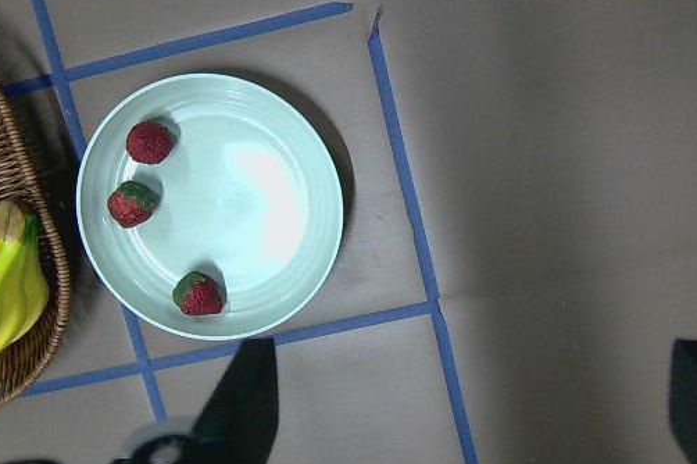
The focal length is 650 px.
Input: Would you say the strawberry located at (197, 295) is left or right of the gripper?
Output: left
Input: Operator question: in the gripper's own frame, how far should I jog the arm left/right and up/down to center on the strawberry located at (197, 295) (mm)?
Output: 177 mm left, 134 mm down
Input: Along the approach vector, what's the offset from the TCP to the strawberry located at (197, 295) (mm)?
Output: about 290 mm
